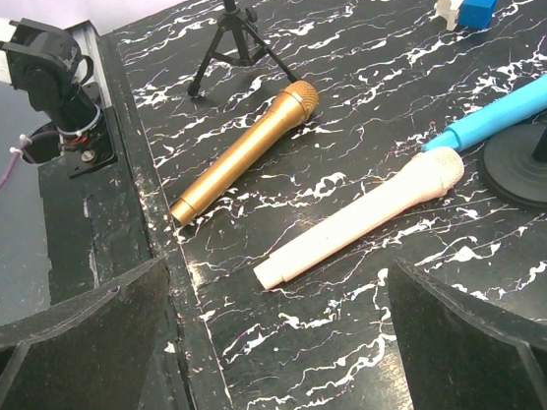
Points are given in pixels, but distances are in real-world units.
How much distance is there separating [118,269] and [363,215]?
0.276 m

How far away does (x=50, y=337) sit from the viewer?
74 millimetres

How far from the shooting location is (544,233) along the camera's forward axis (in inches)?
14.16

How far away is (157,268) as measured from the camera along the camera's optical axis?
13.8cm

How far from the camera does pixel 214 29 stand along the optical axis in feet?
2.198

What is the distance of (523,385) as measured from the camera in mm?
65

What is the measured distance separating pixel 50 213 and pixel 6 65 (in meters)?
0.184

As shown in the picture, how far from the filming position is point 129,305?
4.38 inches

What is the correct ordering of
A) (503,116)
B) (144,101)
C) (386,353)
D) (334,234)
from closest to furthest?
(386,353) < (334,234) < (503,116) < (144,101)

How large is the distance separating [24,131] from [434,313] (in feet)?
2.267

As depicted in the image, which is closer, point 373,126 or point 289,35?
point 373,126

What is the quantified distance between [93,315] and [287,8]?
2.256 feet

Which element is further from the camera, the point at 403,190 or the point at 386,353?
the point at 403,190

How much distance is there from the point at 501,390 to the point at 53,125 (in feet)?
2.230

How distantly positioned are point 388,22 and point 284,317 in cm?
48.0

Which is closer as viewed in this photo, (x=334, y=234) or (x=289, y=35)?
(x=334, y=234)

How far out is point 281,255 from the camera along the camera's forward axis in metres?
0.370

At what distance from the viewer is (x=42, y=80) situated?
0.475 metres

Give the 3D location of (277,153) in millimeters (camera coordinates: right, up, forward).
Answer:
(6, 63, 483)

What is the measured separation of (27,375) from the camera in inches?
2.60

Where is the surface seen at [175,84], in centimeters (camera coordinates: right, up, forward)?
(-15.2, 18.8, 60.7)

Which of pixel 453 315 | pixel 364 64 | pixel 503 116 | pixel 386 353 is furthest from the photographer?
pixel 364 64

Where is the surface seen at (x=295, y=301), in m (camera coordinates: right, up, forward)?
(0.022, -0.093, 0.370)
